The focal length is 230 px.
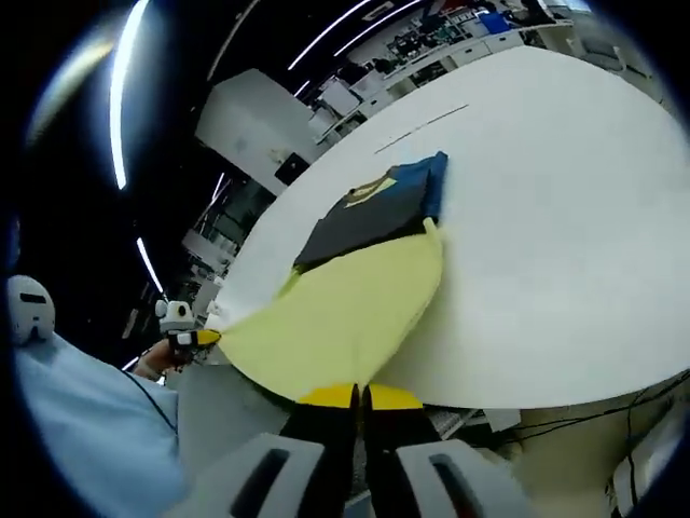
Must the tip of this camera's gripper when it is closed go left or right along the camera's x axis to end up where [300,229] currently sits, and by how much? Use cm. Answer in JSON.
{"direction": "left", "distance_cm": 17.8}

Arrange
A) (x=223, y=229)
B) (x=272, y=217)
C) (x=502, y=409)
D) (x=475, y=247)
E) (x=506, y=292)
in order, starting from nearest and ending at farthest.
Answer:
(x=502, y=409) → (x=506, y=292) → (x=475, y=247) → (x=272, y=217) → (x=223, y=229)

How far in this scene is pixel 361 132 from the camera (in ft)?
2.767

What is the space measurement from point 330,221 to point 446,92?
537 mm

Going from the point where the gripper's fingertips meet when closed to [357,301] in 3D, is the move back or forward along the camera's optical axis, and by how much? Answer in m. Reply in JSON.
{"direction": "forward", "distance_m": 0.104}

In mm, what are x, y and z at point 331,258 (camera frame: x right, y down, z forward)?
(-39, -27, 360)

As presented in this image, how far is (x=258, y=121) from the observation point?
7.121 feet

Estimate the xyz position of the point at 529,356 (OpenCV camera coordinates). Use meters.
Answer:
(0.123, 0.057, 0.119)

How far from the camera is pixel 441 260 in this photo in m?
0.204

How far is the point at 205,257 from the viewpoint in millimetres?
4850

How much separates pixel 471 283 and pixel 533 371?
0.098 m

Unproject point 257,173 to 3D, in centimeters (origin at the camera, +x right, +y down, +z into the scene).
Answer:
(-144.7, -149.3, 286.4)

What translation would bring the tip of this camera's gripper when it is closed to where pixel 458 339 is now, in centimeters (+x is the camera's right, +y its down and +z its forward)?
(7.4, -0.2, 4.3)

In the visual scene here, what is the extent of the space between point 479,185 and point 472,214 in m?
0.050

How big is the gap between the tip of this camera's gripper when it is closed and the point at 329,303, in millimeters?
150

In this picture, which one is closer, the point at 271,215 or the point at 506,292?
the point at 506,292

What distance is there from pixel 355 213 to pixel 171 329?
43.7 centimetres

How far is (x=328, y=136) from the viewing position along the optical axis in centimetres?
261.6

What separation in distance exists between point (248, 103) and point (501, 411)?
11.099 ft

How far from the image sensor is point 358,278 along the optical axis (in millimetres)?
260

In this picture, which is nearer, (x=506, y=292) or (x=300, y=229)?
(x=506, y=292)

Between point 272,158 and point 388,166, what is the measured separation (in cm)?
275.5

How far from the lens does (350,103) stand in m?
1.945

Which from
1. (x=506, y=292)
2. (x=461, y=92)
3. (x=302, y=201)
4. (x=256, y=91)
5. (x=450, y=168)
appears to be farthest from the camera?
(x=256, y=91)

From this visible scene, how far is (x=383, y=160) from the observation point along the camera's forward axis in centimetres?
49.2

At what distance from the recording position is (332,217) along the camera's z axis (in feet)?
1.516

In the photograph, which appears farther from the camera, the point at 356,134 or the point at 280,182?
the point at 280,182
